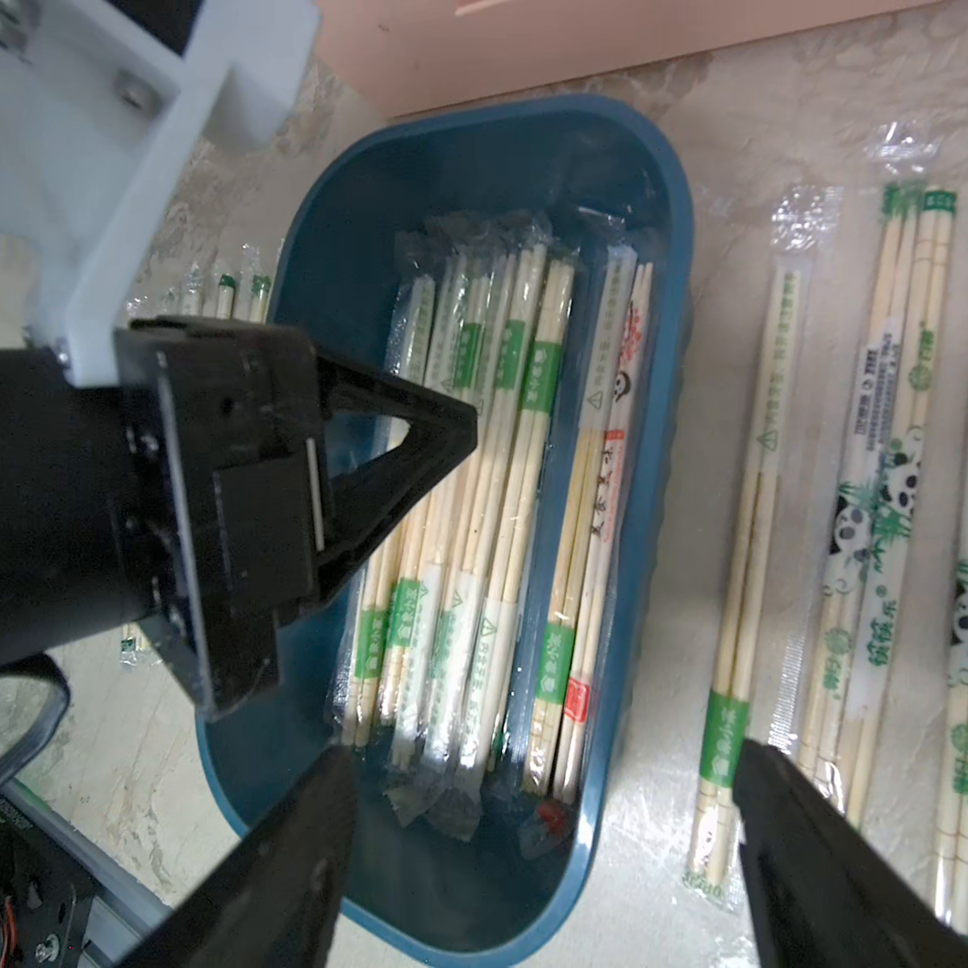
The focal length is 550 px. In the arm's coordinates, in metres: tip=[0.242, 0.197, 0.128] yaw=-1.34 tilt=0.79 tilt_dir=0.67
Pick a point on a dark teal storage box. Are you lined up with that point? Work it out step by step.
Dark teal storage box: pixel (561, 156)
Going straight down, the gripper lands at: (673, 703)
Error right in the image ≈ -0.020 m
Error up in the image ≈ 0.172 m
Image right, in the arm's axes = (cos(yaw), sin(yaw)) = (cos(-1.34), sin(-1.34)) = (0.229, -0.973)
Image up, in the arm's axes = (-sin(yaw), cos(yaw)) = (0.973, 0.229)
Move = error right × image right + error up × image up = -0.020 × (0.229, -0.973) + 0.172 × (0.973, 0.229) = (0.163, 0.059) m
Target = tip + move = (0.242, 0.197) + (0.163, 0.059) = (0.405, 0.256) m
Distance to move = √(0.163² + 0.059²) = 0.173 m
Lined up (within 0.02 m)? 0.173 ≥ 0.02, so no
